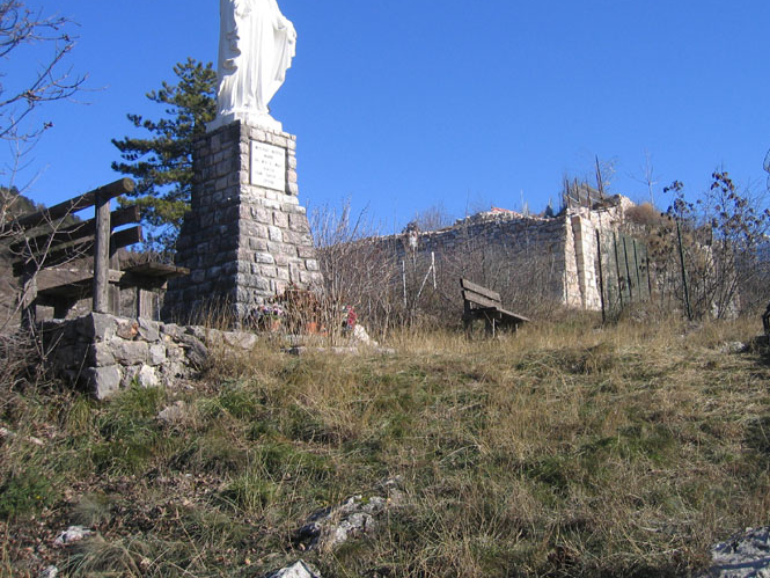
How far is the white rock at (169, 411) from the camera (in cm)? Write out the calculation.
Opposite edges: (157, 420), (185, 405)
Actual size ≈ 24.9 cm
Apparent size = √((185 - 157)² + (420 - 405)²) = 32 px
Focal length ≈ 840 px
Depth = focal length × actual size / apparent size = 840 × 24.9 / 32 = 653.6 cm
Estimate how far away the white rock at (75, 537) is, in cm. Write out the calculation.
Opposite edges: (55, 546), (89, 529)
Actual size ≈ 22.0 cm
Apparent size = √((89 - 55)² + (546 - 529)²) = 38 px
Depth = focal length × actual size / apparent size = 840 × 22.0 / 38 = 486.3 cm
